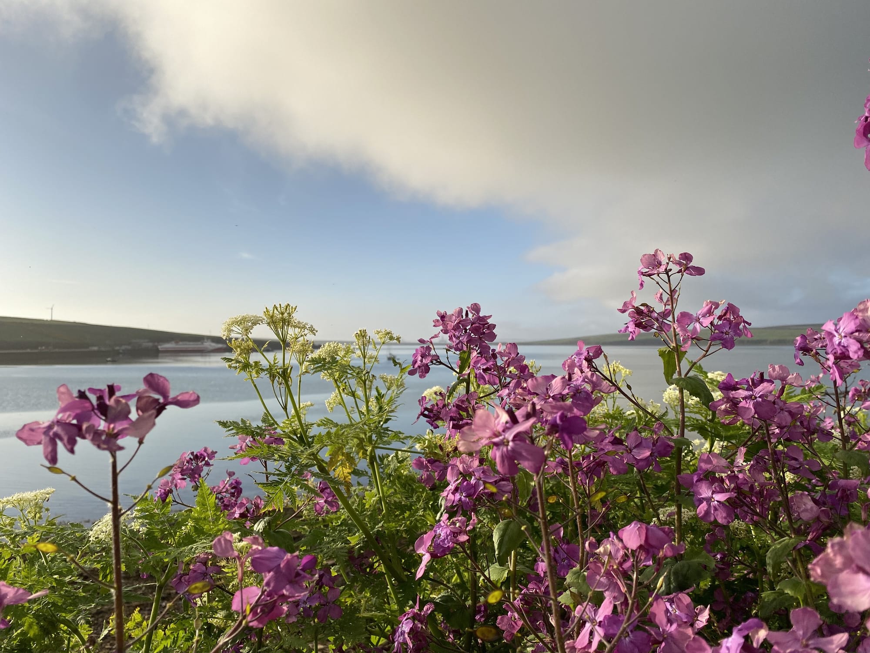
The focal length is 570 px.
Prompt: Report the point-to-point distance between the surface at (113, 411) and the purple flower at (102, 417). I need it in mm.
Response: Roughly 7 mm.

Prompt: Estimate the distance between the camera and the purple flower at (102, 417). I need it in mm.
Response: Roughly 200 mm from the viewpoint.

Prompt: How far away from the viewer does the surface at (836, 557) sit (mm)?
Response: It's about 173 mm away.

